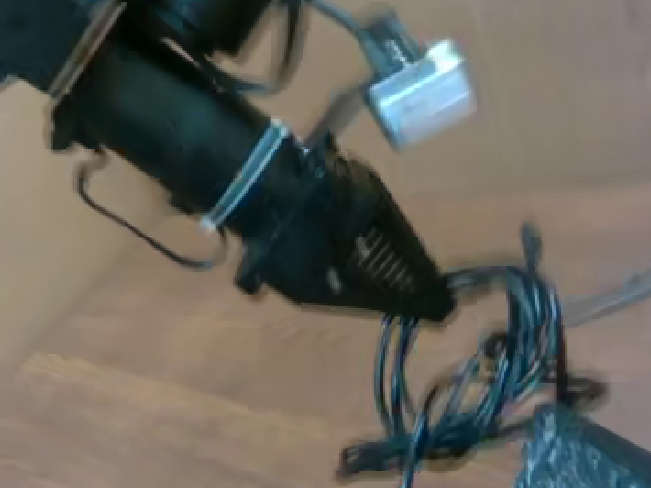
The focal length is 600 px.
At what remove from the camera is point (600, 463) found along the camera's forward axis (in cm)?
8.4

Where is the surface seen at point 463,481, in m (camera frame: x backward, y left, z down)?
(-0.489, -0.103, 0.182)

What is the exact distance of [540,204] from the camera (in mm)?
735

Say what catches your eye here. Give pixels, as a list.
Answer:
- cables [474,380]

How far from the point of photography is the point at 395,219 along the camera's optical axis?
268 millimetres

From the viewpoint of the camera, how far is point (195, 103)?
0.828ft

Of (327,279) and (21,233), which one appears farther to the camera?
(21,233)

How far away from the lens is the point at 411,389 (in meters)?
0.58

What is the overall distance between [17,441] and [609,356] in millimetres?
723

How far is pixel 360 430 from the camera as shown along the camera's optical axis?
56.9 cm

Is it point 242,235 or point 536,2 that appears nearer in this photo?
point 242,235

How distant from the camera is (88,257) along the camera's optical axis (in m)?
1.09

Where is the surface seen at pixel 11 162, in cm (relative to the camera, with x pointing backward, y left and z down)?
(-96.5, 54.6, -14.1)

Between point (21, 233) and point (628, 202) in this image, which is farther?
point (21, 233)

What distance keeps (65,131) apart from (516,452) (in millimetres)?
412

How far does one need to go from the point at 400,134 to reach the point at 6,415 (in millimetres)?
835

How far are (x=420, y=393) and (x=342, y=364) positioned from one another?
4.02 inches

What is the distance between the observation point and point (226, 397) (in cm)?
68.1
